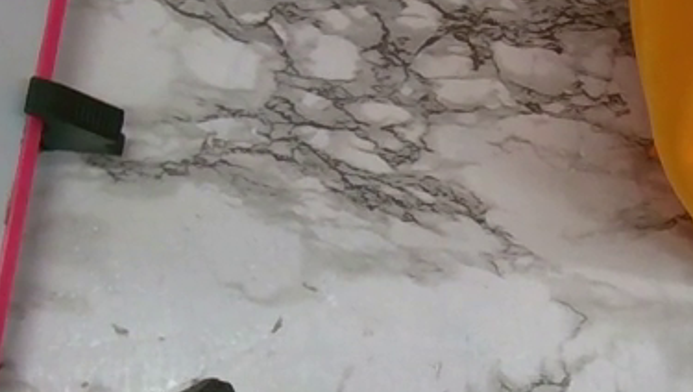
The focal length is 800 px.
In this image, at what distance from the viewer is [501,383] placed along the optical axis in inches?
12.46

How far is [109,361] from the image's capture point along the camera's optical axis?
0.307 meters

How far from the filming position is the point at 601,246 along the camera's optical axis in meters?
0.341

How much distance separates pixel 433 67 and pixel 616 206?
0.102 metres

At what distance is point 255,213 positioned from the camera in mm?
331

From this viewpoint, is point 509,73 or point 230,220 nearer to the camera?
point 230,220

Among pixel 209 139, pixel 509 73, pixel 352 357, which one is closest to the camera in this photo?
pixel 352 357

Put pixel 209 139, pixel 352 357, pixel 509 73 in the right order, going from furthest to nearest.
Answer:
1. pixel 509 73
2. pixel 209 139
3. pixel 352 357

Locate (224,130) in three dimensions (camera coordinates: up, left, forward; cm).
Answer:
(2.5, 4.6, 34.1)

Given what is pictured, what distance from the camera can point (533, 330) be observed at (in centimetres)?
32.5

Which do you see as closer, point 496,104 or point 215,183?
point 215,183

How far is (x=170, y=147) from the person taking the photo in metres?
0.337

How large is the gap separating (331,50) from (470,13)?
67mm

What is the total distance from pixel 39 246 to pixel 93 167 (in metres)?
0.036

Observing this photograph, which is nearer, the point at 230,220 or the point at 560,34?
the point at 230,220

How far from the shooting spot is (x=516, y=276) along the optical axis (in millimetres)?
332

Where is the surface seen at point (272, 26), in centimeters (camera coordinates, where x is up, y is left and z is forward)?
(7.0, 2.9, 35.9)

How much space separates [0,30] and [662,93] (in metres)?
0.218

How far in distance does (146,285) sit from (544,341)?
0.157 m

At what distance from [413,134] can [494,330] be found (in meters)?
0.091

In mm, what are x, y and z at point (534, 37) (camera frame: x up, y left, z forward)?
(73, -88, 372)

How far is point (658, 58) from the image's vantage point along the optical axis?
0.720 ft

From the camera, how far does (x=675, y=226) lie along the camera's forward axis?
1.141ft
